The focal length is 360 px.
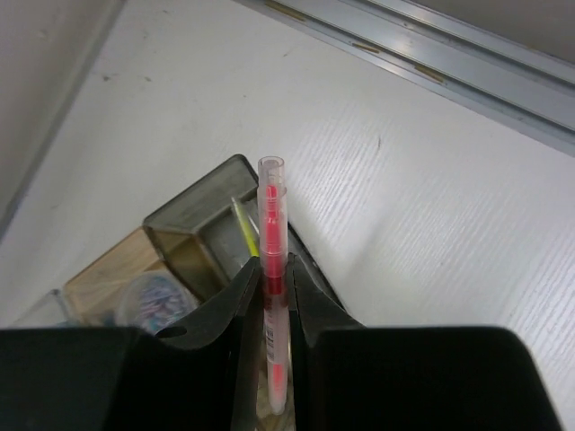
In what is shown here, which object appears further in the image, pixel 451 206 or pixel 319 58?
pixel 319 58

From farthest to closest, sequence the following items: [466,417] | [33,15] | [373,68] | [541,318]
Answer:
[33,15] > [373,68] > [541,318] > [466,417]

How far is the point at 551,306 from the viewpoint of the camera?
0.230m

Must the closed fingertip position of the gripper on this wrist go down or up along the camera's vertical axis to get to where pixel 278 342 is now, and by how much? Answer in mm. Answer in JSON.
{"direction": "down", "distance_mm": 31}

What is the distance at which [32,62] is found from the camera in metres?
0.313

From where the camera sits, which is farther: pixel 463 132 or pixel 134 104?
pixel 134 104

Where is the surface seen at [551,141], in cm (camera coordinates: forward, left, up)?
(23.6, -17.6, 5.2)

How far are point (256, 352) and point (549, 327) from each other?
0.715 feet

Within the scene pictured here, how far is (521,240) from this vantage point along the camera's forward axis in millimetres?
236

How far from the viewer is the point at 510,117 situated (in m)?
0.244

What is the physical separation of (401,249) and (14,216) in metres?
0.358

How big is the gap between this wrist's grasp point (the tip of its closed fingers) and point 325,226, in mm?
123

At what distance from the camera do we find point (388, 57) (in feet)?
0.888

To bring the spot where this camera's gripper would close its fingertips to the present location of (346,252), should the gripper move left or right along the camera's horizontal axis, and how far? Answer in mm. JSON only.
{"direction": "right", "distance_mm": 47}

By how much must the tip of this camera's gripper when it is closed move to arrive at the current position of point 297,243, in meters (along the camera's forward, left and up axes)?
(0.118, -0.012, 0.000)

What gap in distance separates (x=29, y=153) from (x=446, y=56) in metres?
0.386

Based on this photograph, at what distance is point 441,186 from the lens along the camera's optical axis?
25.0 centimetres

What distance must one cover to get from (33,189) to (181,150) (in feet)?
0.527

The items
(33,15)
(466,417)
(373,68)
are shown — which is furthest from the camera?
(33,15)

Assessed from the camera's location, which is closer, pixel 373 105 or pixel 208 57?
pixel 373 105

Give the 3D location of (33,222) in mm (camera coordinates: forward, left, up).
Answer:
(334, 243, -4)

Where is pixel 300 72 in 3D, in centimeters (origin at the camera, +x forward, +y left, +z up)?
(28.0, -0.9, 11.5)

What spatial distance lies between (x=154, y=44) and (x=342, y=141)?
19.3 cm

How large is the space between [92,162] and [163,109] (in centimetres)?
8.3

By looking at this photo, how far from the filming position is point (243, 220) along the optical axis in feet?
0.897

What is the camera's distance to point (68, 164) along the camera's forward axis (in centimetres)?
32.8

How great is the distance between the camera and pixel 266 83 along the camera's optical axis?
11.26 inches
